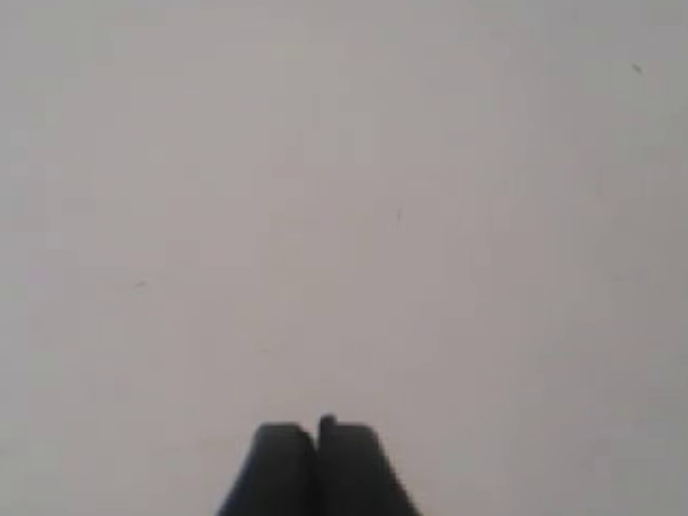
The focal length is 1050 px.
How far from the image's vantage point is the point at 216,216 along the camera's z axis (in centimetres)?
35.1

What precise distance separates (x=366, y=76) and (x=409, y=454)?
0.595 feet

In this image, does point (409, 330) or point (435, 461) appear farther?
point (409, 330)

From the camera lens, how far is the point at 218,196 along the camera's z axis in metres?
0.36

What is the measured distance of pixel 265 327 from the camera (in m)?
0.31

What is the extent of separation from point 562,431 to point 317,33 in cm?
21.8

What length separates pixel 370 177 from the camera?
1.199ft

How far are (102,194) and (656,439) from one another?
0.20 m

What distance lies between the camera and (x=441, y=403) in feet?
0.95

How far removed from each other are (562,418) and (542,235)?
0.07m

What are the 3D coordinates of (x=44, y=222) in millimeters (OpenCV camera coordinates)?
(-100, -12, 350)

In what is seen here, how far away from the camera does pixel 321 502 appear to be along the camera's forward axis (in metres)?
0.10

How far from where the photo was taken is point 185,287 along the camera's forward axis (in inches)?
12.85

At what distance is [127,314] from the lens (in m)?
0.32

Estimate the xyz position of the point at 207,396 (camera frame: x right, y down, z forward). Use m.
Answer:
(-0.038, 0.038, 0.294)

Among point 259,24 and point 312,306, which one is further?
point 259,24

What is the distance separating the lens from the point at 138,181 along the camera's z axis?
0.37 meters

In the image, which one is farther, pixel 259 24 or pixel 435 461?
pixel 259 24

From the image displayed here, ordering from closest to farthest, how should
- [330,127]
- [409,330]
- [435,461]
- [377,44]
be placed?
[435,461]
[409,330]
[330,127]
[377,44]

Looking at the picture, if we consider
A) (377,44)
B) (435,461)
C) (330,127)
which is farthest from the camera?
(377,44)

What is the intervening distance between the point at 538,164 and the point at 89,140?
162mm

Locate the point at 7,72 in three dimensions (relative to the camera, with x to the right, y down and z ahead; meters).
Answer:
(-0.136, -0.075, 0.421)

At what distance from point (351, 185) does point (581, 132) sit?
0.09 metres
